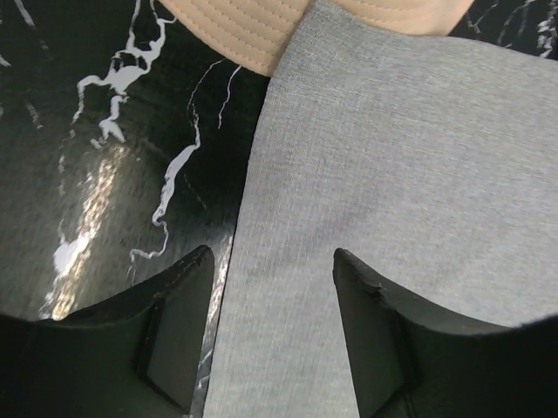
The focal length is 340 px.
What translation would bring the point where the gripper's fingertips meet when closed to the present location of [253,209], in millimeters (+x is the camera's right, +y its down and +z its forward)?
(-14, -21, 53)

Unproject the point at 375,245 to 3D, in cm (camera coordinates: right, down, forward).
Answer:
(6.5, 2.3, 23.2)

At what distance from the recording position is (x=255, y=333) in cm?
22.3

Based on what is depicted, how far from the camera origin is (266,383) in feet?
0.770

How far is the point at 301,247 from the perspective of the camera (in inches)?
8.54

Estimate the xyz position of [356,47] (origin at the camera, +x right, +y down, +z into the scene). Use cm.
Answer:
(3.9, -8.6, 17.6)

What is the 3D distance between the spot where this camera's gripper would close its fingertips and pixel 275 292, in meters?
0.077

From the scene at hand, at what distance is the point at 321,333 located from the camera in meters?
0.237

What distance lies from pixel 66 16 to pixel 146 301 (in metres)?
0.148

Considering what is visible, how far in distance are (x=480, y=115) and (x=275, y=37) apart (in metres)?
0.155

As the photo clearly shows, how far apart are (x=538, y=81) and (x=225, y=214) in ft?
0.777

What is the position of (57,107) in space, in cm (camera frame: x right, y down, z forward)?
(-10.8, -5.1, 16.3)

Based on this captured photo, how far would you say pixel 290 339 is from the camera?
23.1 centimetres

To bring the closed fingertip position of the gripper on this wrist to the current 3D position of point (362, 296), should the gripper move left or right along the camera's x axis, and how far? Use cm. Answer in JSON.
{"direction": "right", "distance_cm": 2.8}

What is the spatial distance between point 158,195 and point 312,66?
0.109 m

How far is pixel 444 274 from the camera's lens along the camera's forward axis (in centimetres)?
25.5

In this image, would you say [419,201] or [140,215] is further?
[419,201]

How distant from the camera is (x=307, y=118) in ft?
0.650

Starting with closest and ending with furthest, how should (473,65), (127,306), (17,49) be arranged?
(127,306), (17,49), (473,65)

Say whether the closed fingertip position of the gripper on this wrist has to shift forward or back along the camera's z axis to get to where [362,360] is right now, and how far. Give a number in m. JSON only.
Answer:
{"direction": "back", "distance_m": 0.042}

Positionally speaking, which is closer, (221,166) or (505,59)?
(221,166)

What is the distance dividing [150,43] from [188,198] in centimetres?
8.1

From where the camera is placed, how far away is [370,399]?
0.099 metres

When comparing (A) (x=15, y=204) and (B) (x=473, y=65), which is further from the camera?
(B) (x=473, y=65)

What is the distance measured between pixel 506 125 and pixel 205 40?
0.212 metres

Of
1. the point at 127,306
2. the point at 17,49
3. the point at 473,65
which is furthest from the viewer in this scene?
the point at 473,65

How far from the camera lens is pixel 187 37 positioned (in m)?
0.171
